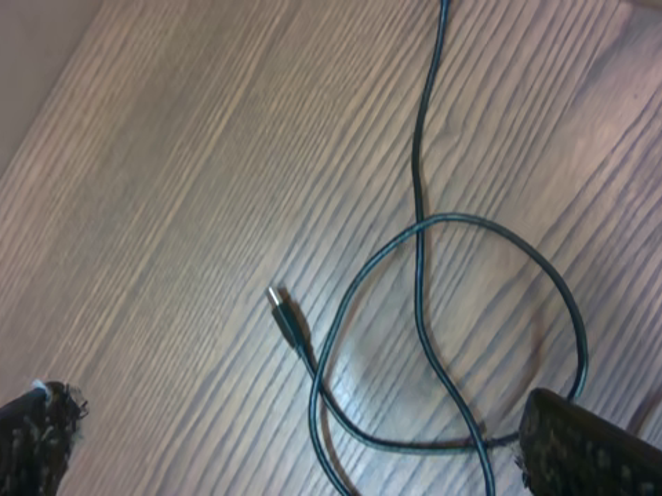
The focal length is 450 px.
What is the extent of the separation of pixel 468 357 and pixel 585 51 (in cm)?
20.1

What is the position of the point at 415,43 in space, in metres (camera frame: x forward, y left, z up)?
(0.305, -0.057, 0.139)

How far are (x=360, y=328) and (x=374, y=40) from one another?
0.197m

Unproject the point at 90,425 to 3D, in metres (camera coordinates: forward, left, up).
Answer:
(0.312, 0.173, -0.128)

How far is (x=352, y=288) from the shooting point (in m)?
0.284

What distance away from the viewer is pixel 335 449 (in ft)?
0.900

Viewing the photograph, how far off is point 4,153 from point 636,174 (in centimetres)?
46.1

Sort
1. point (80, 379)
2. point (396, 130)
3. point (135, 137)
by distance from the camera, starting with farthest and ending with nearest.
point (135, 137)
point (80, 379)
point (396, 130)

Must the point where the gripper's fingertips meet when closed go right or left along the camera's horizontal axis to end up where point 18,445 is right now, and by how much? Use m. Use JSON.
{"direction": "left", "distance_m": 0.046}

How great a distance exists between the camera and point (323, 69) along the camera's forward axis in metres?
0.316

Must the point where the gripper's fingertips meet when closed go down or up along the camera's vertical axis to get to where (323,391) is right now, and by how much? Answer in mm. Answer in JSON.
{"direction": "down", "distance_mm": 56}

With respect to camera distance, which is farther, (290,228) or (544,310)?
(290,228)

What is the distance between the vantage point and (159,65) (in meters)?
0.347

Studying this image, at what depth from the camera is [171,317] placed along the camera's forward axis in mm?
311

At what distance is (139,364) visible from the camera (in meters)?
0.311

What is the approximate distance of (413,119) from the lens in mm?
297

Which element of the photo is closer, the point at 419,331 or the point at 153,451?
the point at 419,331

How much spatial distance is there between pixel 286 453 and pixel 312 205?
16.0 cm

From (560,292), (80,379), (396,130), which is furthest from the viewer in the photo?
(80,379)

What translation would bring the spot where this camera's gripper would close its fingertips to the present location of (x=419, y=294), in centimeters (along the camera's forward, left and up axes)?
(18.0, -5.9, 0.6)

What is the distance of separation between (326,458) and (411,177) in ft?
0.604

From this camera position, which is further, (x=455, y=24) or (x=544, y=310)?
(x=455, y=24)

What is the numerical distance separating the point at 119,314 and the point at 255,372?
0.115 metres

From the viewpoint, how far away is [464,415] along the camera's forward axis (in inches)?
10.19

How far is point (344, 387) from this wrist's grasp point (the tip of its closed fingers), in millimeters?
192

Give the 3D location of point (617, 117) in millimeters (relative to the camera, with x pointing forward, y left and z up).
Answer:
(271, -169, 77)

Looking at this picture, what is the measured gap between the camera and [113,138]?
0.346 m
